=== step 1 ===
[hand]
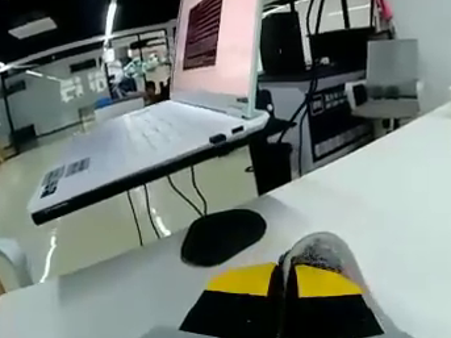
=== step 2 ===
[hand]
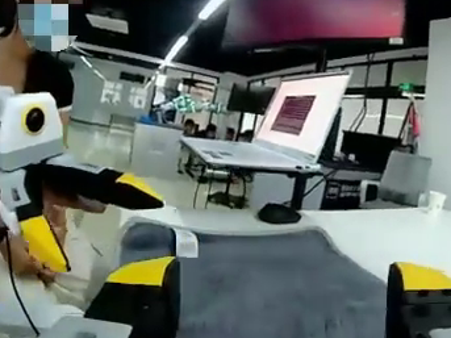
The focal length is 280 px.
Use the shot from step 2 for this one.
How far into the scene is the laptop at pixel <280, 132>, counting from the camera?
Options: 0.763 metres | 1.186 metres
0.763 metres
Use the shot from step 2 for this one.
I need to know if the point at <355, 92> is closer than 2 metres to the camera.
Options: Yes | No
No
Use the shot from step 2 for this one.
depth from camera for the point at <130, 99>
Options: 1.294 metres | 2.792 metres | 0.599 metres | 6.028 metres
6.028 metres
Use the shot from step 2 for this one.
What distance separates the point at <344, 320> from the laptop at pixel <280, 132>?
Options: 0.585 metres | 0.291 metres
0.585 metres
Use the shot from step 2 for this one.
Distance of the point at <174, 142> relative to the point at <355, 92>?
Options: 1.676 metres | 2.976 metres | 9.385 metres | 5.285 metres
2.976 metres
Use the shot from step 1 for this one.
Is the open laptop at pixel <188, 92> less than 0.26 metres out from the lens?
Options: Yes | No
No
